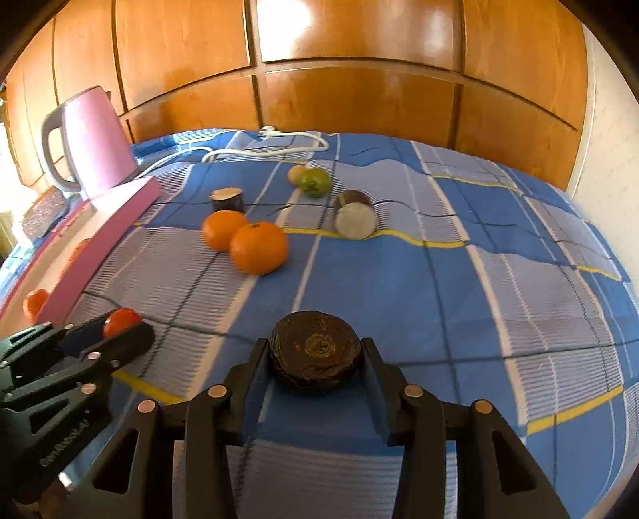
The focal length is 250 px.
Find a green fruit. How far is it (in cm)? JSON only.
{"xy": [314, 183], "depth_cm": 23.3}
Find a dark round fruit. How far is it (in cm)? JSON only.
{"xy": [314, 348], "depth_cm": 10.4}
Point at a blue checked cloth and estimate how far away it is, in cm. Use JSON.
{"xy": [482, 285], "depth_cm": 14.9}
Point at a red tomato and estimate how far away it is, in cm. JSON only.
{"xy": [125, 317], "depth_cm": 12.0}
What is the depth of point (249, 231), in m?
0.158
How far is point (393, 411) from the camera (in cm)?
6.8
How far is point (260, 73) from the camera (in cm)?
34.4
